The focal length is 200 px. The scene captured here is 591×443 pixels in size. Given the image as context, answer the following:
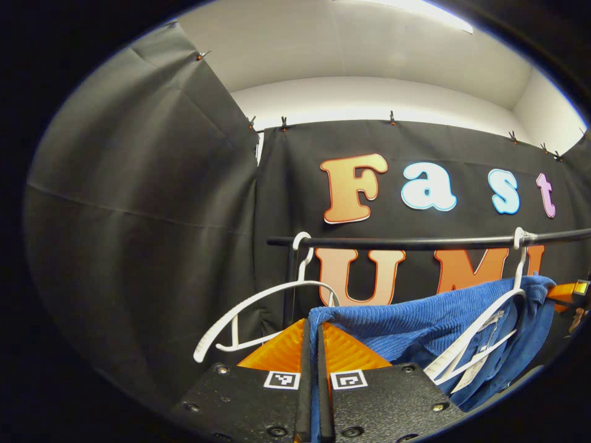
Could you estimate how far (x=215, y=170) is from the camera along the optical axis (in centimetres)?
65.6

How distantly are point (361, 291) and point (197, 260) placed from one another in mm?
582

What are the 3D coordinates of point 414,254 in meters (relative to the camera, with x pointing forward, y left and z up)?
(0.605, -0.422, -0.134)

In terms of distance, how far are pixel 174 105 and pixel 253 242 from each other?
674 mm

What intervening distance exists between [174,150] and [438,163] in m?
0.952

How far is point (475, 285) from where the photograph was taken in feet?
1.473

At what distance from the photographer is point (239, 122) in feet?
2.652

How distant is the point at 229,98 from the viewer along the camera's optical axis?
0.680 metres

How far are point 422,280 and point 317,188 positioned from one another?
58.5 centimetres

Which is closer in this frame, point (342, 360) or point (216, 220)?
point (342, 360)

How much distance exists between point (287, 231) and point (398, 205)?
46.2cm

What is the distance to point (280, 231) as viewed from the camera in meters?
0.817

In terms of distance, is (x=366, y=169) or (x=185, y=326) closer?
(x=185, y=326)

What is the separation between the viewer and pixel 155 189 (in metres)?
0.397

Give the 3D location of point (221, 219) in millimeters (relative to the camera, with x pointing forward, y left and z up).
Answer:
(669, 263, 7)

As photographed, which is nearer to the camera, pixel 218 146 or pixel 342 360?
pixel 342 360

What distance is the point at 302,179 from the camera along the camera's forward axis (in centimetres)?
84.2

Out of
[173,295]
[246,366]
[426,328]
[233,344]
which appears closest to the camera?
[246,366]

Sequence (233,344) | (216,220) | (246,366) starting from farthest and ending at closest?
(216,220) → (233,344) → (246,366)

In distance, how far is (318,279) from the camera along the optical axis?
2.455 feet

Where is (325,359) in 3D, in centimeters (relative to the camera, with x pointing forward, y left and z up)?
(7.7, -1.3, -8.1)

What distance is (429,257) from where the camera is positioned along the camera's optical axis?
22.66 inches

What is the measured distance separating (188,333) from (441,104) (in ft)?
5.327
